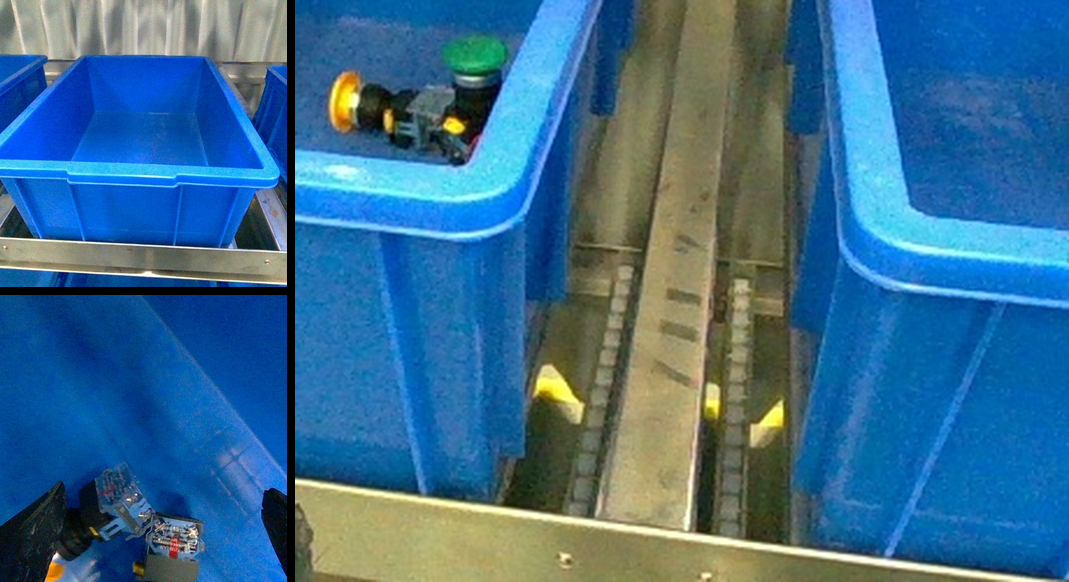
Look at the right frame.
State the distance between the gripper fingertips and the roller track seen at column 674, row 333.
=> 12.8 inches.
